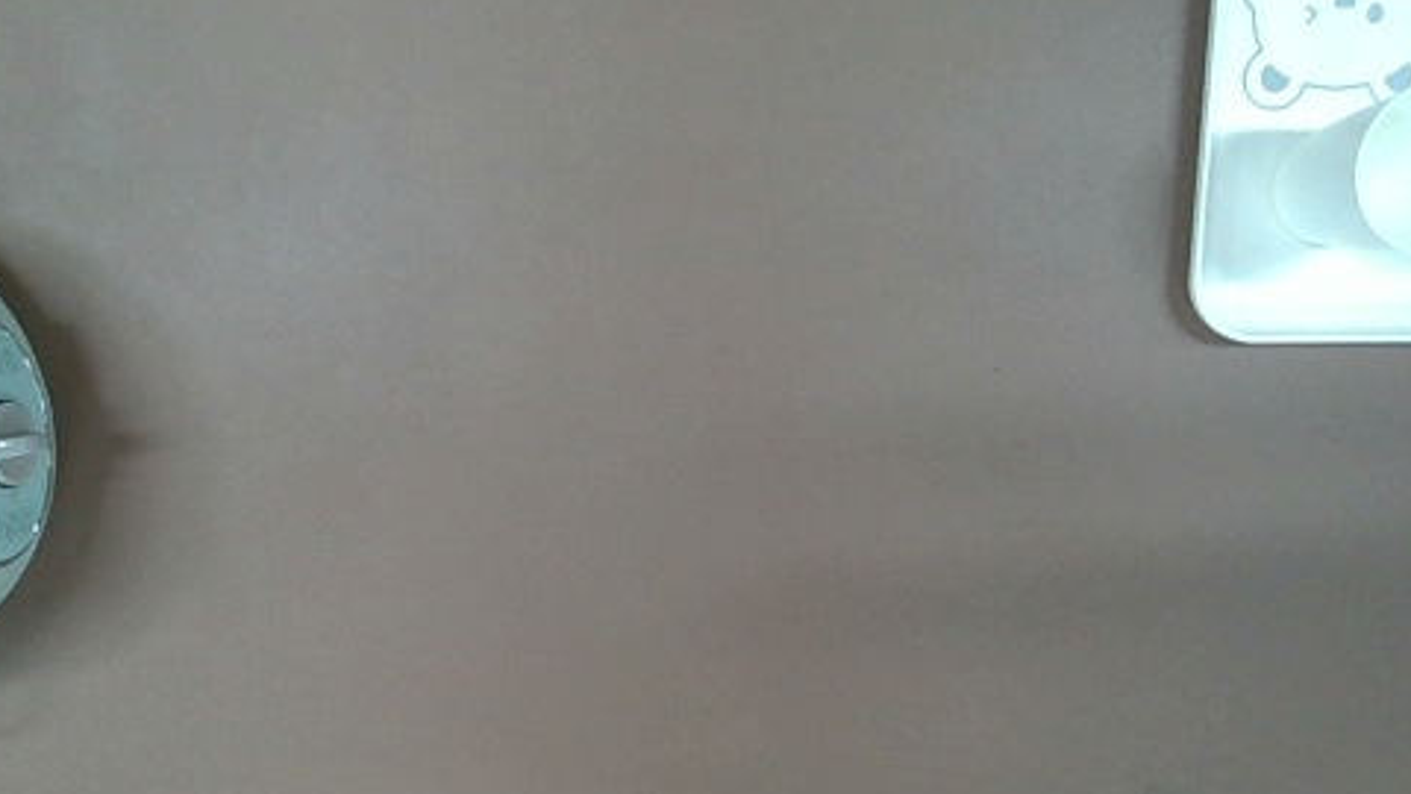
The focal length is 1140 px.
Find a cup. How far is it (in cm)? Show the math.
Pixel: (1409, 174)
Endpoints: (1391, 98), (1391, 248)
Size in the image = 248 - 98 = 150 px
True size: about 6.4 cm
Distance from the camera = focal length * true size / size in the image = 1140 * 6.4 / 150 = 48.6 cm
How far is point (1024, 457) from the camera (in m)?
0.60
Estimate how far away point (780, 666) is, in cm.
62.6
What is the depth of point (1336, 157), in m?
0.52
